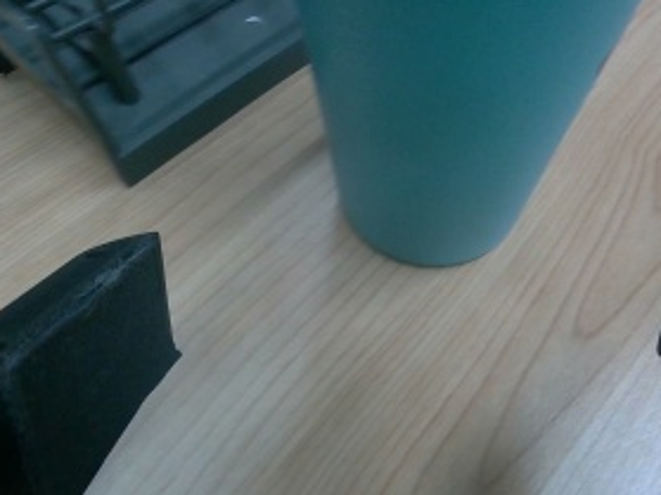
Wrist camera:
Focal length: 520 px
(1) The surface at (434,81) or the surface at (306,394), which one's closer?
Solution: The surface at (434,81)
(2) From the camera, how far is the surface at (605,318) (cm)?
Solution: 14.4 centimetres
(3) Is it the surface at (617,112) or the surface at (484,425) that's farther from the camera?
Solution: The surface at (617,112)
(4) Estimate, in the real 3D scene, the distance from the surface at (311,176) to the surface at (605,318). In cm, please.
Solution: 10.4 centimetres
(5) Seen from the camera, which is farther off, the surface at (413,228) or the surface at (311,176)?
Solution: The surface at (311,176)
